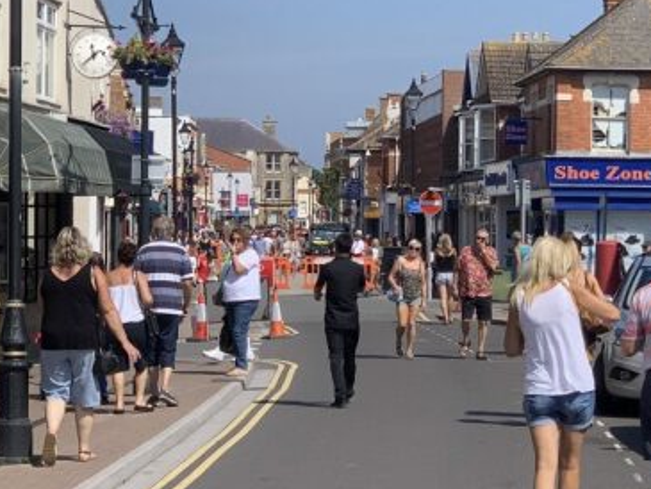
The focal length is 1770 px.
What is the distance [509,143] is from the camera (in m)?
61.4

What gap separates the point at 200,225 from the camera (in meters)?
77.3

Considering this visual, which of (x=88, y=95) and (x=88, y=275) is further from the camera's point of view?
(x=88, y=95)

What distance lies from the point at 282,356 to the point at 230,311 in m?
6.09

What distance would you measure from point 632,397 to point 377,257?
149 ft

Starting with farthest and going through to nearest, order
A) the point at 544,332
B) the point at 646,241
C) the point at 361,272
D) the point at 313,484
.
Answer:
the point at 646,241
the point at 361,272
the point at 313,484
the point at 544,332

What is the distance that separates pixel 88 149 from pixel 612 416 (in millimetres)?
12635

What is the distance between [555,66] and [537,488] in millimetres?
46859

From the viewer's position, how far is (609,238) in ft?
183

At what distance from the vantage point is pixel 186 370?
2369 centimetres

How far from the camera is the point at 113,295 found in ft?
57.3

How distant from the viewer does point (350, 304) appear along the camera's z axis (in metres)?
18.7

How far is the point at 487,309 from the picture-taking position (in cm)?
2679

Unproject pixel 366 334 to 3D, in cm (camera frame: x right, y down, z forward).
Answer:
(77, 169, 3323)

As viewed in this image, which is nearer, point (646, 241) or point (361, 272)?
point (361, 272)

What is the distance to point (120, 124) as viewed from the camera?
39.1 meters

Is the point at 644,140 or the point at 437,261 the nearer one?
the point at 437,261

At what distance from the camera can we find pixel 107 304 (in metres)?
13.9

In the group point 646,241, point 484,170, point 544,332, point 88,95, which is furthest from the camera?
point 484,170

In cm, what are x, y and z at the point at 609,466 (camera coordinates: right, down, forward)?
(228, 179, 1416)

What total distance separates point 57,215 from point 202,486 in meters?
19.9

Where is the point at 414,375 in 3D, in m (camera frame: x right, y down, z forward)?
(1.19, 1.75, 23.54)

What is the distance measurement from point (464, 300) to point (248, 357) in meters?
5.77
